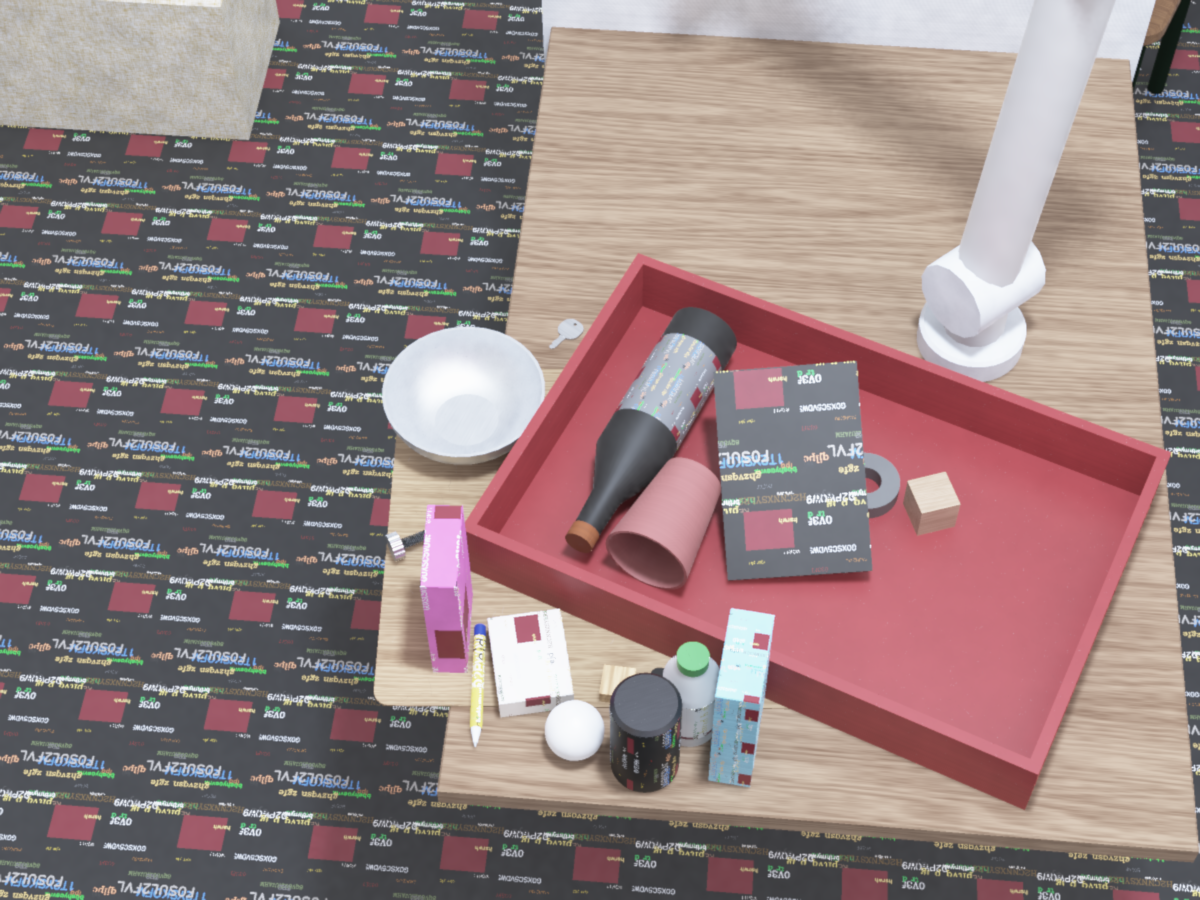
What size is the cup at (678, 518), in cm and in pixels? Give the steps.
Real size ≈ 13.3 cm
Edges: (632, 577), (713, 475)
Size in pixels = √((713 − 632)² + (577 − 475)²) = 130 px
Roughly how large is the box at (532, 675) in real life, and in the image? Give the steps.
Real size ≈ 10.1 cm
Edges: (524, 613), (537, 711)
Size in pixels = √((537 − 524)² + (711 − 613)²) = 99 px
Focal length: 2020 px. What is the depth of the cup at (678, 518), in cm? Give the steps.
Depth = focal length × real size ÷ size in pixels = 2020 × 13.3 ÷ 130 = 206.7 cm
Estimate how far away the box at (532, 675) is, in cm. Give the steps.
Depth = focal length × real size ÷ size in pixels = 2020 × 10.1 ÷ 99 = 206.1 cm
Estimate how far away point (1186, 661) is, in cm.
280.2
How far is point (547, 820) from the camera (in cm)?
267.1
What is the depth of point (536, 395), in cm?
213.8
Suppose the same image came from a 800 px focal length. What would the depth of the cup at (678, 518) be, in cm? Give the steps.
Depth = focal length × real size ÷ size in pixels = 800 × 13.3 ÷ 130 = 81.8 cm
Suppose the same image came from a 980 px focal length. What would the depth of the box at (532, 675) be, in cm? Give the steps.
Depth = focal length × real size ÷ size in pixels = 980 × 10.1 ÷ 99 = 100.0 cm
